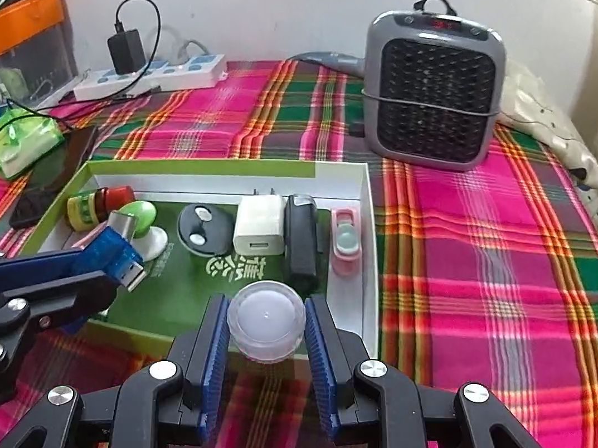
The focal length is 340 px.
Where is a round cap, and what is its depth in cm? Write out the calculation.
Position in the image: (266, 327)
Endpoints: (266, 280), (266, 364)
Apparent size = 364 - 280 = 84 px
Real size ≈ 2.9 cm
Depth = focal length · real size / apparent size = 340 · 2.9 / 84 = 11.7 cm
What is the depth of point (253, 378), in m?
0.17
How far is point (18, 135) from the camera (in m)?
0.32
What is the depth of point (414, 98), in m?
0.24
